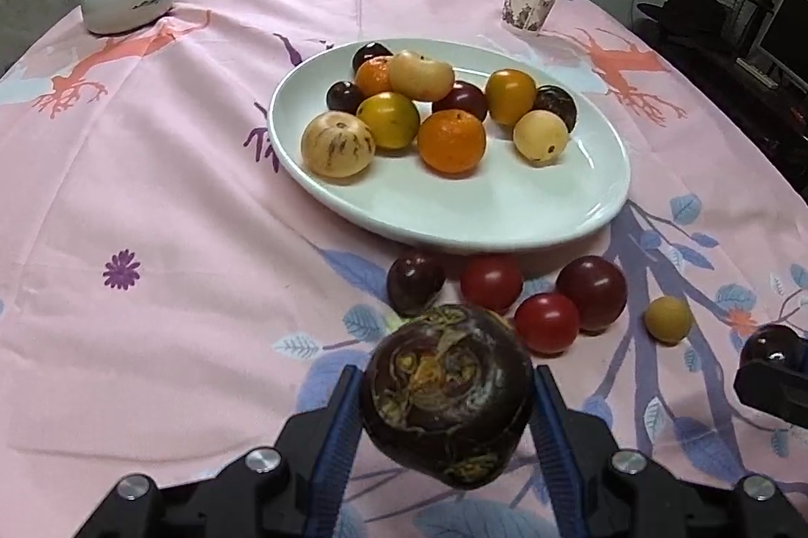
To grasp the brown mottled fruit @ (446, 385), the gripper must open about 4cm.
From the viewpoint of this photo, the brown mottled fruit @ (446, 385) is 11cm away.
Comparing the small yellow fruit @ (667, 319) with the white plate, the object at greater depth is the white plate.
